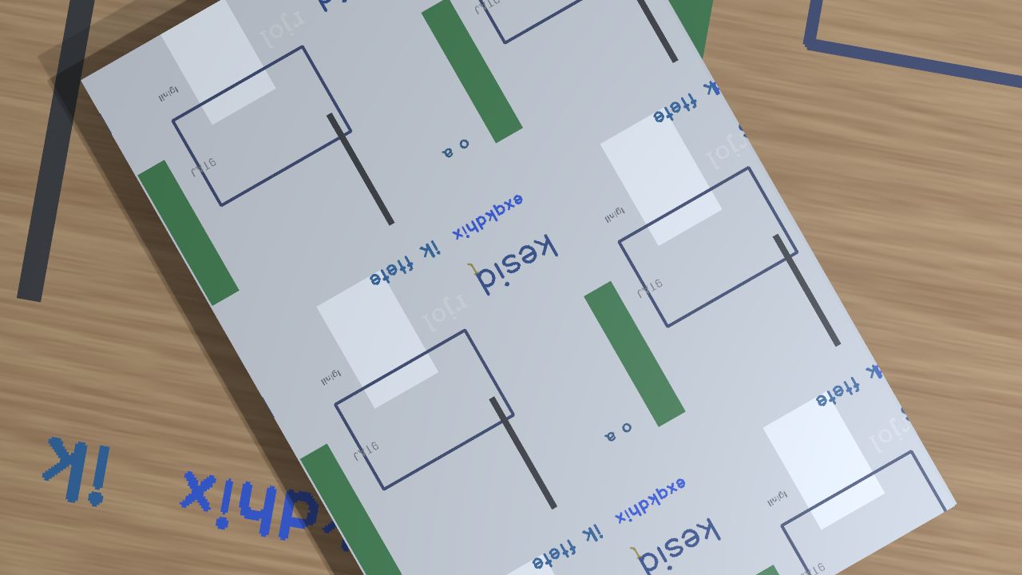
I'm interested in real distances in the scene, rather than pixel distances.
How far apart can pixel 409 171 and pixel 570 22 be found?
0.197ft

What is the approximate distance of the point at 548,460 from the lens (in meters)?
0.476

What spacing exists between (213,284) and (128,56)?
6.7cm

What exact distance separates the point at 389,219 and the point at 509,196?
0.034 m

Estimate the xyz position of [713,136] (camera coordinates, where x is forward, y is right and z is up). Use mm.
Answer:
(476, 56, 41)

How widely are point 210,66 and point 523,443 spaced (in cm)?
13.4

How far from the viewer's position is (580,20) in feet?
1.563

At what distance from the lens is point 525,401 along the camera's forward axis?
1.562ft

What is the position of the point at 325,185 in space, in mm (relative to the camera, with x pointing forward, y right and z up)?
(476, -51, 28)

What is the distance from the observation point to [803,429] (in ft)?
1.562

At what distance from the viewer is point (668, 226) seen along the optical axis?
1.562 feet

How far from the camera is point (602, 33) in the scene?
1.563ft

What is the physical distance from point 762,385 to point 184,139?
0.172 metres

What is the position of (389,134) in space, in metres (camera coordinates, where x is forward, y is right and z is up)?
(0.476, -0.033, 0.042)

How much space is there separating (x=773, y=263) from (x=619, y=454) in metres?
0.067

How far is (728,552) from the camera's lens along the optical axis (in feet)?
1.562

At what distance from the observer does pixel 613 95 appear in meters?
0.476

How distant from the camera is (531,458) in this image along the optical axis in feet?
1.562
